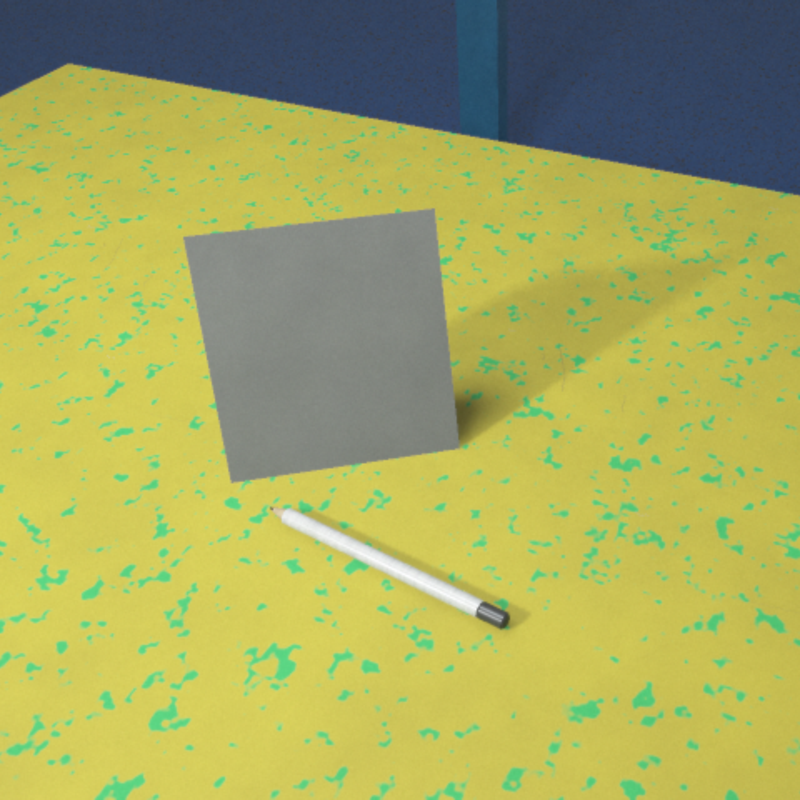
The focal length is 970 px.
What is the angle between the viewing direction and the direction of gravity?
Approximately 50 degrees

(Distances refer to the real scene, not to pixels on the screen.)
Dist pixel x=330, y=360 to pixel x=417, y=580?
Approximately 0.133 meters

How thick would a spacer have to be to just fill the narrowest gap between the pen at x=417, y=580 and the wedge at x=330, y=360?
Approximately 0.028 meters

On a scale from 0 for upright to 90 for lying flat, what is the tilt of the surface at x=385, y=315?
Approximately 20 degrees

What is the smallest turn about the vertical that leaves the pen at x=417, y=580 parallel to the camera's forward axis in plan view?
Approximately 51 degrees

